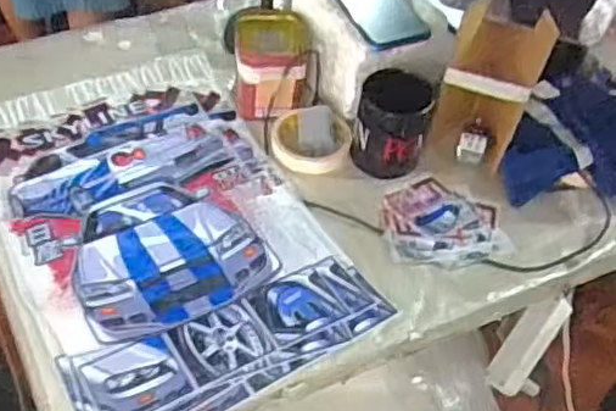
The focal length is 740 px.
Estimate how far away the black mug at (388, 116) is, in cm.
86.9
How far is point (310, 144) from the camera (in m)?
0.880
